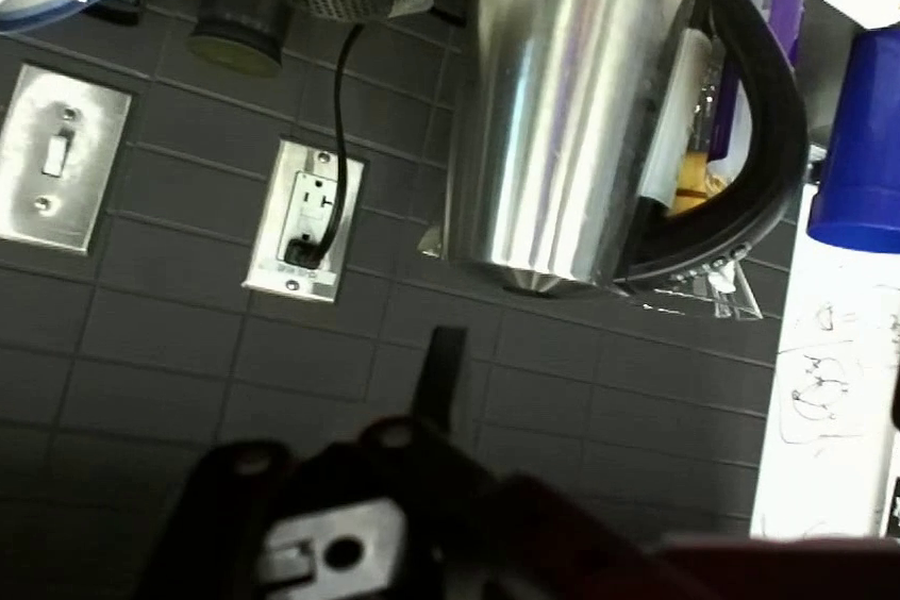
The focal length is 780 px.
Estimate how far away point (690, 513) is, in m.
0.733
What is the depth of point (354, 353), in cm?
59.2
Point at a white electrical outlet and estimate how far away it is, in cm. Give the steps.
Location: (301, 190)
Edges: (287, 296), (325, 150)
Size in the image = √((325 − 287)² + (296 − 150)²) = 151 px
Actual size ≈ 11.2 cm
Distance from the camera = focal length × actual size / size in the image = 780 × 11.2 / 151 = 57.9 cm
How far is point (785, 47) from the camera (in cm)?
51.9
